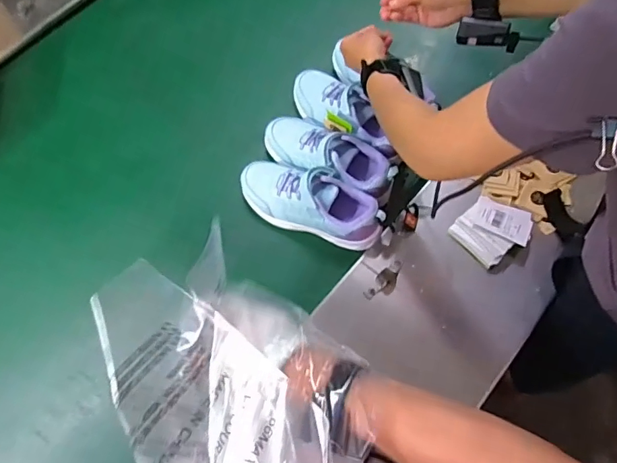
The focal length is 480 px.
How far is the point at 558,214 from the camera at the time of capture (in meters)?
0.71

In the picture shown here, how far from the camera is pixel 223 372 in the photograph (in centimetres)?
38.1

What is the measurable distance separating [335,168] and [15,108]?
0.64 metres

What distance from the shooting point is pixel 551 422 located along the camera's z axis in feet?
4.00

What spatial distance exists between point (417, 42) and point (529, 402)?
0.93 m

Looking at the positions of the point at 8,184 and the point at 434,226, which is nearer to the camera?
the point at 434,226

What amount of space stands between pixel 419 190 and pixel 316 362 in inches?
16.34

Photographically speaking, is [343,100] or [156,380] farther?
[343,100]

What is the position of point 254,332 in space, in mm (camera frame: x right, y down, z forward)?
(-47, 88, 417)

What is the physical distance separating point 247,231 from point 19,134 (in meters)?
0.47

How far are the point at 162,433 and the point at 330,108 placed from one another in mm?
566

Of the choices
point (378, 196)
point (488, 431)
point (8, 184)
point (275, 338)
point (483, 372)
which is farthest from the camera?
point (8, 184)

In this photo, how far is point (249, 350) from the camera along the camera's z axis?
387 millimetres

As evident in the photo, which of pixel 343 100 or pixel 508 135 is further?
pixel 343 100

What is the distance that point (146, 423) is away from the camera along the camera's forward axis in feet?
1.20

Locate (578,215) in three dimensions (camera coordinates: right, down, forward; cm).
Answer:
(40.6, -2.4, 71.6)

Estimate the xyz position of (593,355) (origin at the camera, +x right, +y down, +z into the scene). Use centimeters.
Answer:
(66.7, 29.1, 111.6)

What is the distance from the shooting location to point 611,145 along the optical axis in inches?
12.84

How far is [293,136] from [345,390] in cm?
47.6

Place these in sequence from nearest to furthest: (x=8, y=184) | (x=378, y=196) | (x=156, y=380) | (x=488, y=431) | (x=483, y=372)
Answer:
1. (x=488, y=431)
2. (x=156, y=380)
3. (x=483, y=372)
4. (x=378, y=196)
5. (x=8, y=184)

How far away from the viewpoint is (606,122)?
327mm

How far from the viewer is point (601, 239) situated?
572 mm

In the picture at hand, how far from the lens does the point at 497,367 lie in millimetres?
636
